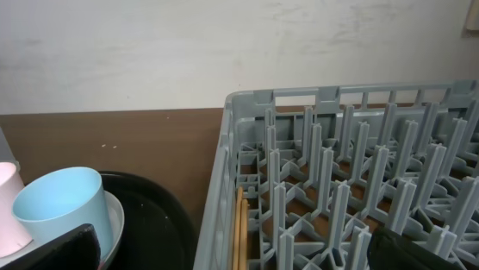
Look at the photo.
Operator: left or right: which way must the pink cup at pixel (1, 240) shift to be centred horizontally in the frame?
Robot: Right
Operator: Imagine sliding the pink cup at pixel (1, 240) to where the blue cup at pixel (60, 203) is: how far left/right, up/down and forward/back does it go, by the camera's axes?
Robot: 6.1 cm right, 3.8 cm up and 0.1 cm forward
